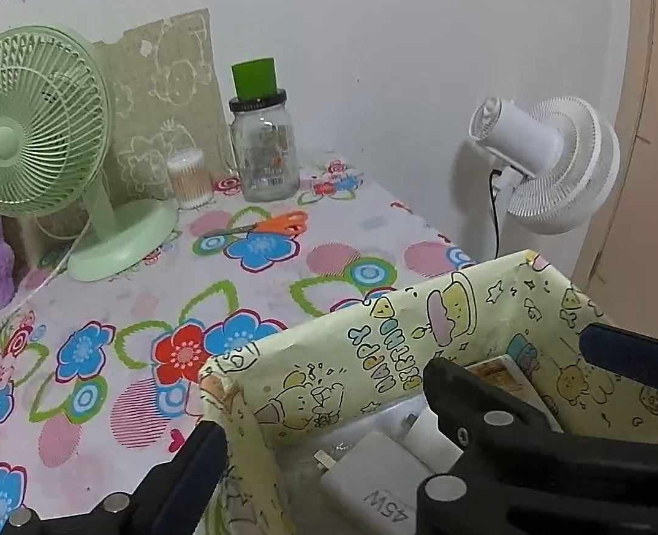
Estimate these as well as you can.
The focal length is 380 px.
The spot at pixel <100, 396> lies at roughly 26.6 cm from the camera.
Measured in 3D, the distance from the spot at pixel <483, 450> to the spot at pixel <406, 393> is 15.1 cm.
Measured from the camera, the spot at pixel <78, 413> is 25.3 cm away.
The distance between the camera and the spot at pixel <442, 440> comes out to 16.9 cm.
In this image, the depth of the spot at pixel <483, 450> is roughly 6.8 cm.
